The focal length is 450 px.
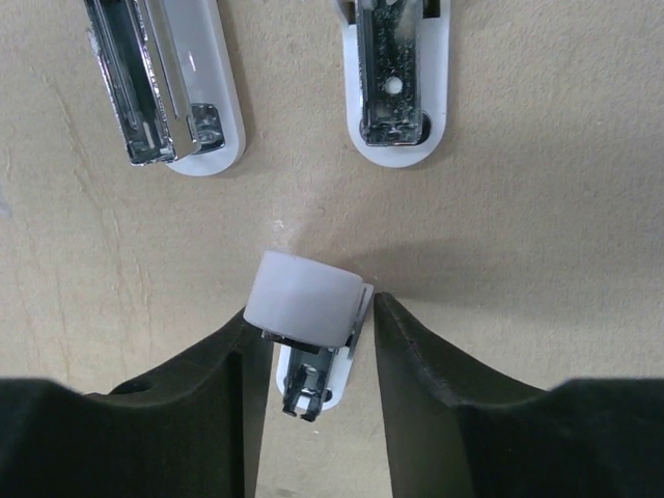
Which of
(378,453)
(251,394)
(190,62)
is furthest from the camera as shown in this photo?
(378,453)

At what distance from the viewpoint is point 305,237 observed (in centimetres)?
15.6

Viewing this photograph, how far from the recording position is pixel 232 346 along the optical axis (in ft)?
0.317

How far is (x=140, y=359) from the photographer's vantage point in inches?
7.98

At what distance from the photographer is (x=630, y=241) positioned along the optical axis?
0.132 m

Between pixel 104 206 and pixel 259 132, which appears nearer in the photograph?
pixel 259 132

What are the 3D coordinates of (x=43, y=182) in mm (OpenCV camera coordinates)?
(-111, -26, 172)

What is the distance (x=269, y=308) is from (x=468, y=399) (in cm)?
5.9

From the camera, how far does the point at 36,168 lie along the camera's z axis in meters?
0.170

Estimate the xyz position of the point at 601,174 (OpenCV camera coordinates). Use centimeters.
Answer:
(7.6, -2.1, 12.6)

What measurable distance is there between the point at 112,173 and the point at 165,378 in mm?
110

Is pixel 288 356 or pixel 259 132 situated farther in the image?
pixel 288 356

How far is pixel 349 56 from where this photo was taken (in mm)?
120

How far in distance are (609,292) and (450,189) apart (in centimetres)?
6.0

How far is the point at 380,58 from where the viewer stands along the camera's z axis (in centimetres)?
11.3

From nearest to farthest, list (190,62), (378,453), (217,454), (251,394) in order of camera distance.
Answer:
(217,454) < (251,394) < (190,62) < (378,453)

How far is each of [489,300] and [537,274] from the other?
0.018 meters

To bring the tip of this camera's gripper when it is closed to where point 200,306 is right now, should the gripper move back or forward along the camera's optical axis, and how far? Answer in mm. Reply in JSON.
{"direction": "forward", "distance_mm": 31}

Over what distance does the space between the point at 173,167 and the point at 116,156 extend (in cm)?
2.9

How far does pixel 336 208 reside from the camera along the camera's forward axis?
149 mm

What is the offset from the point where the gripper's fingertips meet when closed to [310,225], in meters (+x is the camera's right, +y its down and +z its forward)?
(-0.005, -0.026, 0.005)

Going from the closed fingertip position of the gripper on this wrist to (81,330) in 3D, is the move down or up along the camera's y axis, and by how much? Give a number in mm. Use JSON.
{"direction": "down", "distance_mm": 19}

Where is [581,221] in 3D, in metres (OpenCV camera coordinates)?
(0.074, -0.008, 0.133)

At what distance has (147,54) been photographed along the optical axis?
11.1 cm

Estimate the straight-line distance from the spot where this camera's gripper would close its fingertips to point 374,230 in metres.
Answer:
0.029

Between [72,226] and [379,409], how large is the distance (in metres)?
0.144
